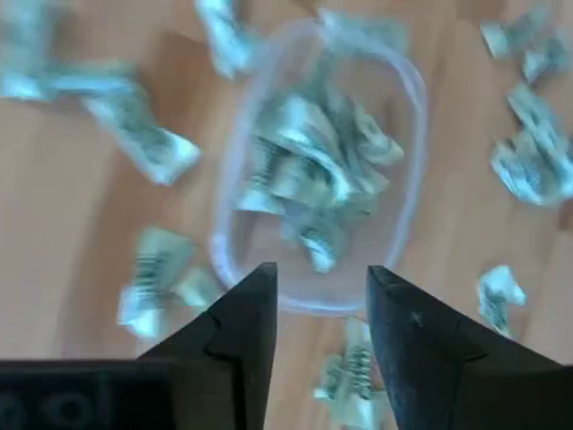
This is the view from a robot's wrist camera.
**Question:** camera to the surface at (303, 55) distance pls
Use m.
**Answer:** 0.246 m

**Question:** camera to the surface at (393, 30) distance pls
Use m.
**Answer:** 0.260 m

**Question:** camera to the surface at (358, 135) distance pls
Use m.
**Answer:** 0.224 m

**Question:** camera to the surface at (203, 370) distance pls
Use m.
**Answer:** 0.046 m

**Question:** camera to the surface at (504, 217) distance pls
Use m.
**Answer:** 0.278 m

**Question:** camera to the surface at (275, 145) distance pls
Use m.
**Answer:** 0.226 m

